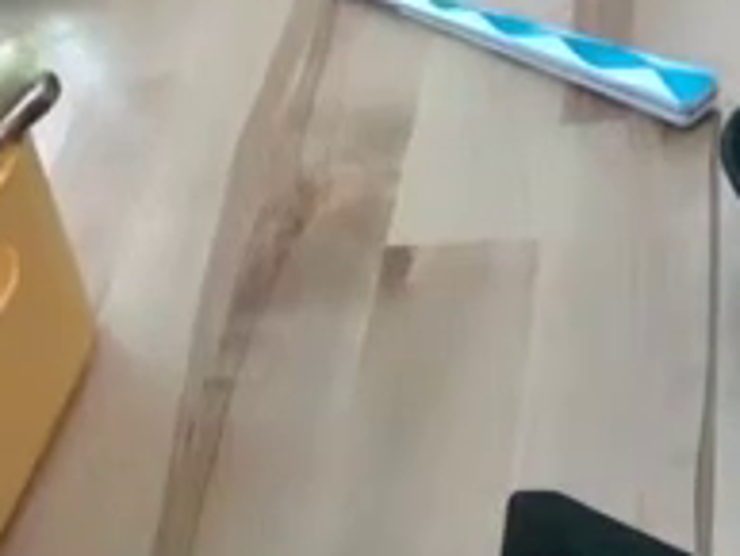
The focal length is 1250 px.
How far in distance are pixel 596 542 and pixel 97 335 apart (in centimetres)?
29.0

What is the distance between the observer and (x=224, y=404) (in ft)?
1.114

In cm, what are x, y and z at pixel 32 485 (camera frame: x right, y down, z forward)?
(-9.4, 5.8, 33.6)

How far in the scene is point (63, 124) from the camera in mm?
452

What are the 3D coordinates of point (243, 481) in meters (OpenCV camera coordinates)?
(-0.033, 0.053, 0.320)

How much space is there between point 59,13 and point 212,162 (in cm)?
14.2

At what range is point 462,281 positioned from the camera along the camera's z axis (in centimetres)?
34.7

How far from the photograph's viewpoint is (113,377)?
0.357m

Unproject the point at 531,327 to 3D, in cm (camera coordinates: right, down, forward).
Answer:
(3.9, 1.3, 33.1)

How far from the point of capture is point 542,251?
347 millimetres

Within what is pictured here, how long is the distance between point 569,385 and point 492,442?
24mm

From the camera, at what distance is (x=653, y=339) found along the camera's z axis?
319 millimetres

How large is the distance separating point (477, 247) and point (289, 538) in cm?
10.0

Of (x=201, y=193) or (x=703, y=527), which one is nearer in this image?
(x=703, y=527)

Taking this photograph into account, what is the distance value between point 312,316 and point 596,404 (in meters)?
0.084

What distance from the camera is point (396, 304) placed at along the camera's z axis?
34.8 cm

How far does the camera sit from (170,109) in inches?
17.28

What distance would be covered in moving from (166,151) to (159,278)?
0.200 ft

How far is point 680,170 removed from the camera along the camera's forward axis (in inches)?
13.99
